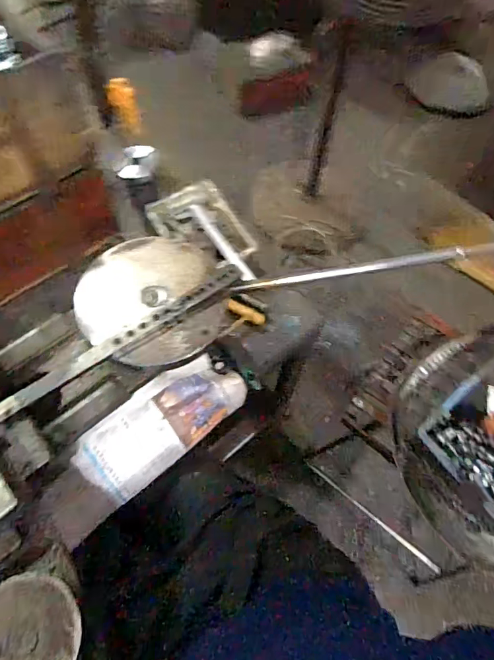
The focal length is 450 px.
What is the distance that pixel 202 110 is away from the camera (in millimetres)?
2087

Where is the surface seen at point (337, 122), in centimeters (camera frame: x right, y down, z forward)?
(33.5, -76.5, 166.0)

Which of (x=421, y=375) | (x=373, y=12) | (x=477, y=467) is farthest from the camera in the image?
(x=373, y=12)

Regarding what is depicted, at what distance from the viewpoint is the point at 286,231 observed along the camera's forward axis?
185.6 cm

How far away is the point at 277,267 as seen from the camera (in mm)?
1779

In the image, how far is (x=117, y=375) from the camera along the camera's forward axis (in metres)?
0.590

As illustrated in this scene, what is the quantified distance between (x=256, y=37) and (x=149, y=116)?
0.589 m

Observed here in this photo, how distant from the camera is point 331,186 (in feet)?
5.656

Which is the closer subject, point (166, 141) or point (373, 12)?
point (373, 12)

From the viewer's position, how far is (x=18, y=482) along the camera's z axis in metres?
0.476

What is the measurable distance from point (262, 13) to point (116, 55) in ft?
2.112

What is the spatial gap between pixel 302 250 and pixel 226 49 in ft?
3.101

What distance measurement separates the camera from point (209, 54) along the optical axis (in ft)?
6.317

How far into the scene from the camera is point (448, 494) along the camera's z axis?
0.699m

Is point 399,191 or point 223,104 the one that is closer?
point 399,191

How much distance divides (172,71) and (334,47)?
2.457 feet

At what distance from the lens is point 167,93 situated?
6.613 feet

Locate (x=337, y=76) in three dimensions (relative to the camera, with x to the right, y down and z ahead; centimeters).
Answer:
(33.3, -93.5, 165.9)

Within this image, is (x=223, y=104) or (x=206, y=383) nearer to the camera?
(x=206, y=383)

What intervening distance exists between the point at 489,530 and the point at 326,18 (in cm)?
176.8

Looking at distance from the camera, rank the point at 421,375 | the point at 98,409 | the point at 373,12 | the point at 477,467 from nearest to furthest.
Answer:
1. the point at 98,409
2. the point at 477,467
3. the point at 421,375
4. the point at 373,12

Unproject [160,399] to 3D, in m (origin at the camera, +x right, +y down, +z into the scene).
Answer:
(-0.123, 0.098, 0.637)

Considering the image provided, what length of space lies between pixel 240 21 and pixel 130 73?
1.728ft
